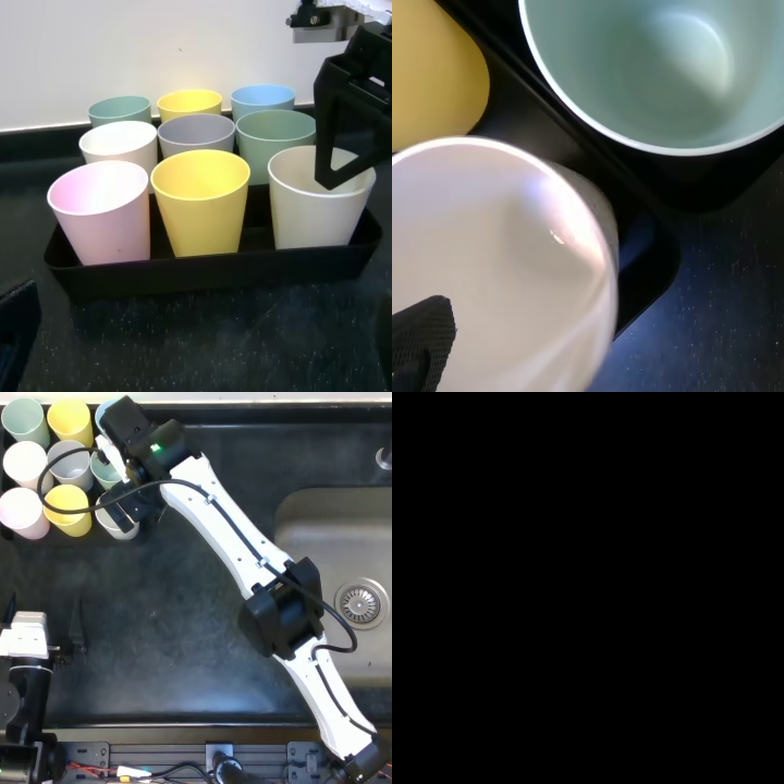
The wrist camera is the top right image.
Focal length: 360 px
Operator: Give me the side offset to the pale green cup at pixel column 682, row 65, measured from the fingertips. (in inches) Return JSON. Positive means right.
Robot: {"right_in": 0.9}
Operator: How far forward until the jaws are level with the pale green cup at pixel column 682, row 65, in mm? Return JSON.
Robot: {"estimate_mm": 91}
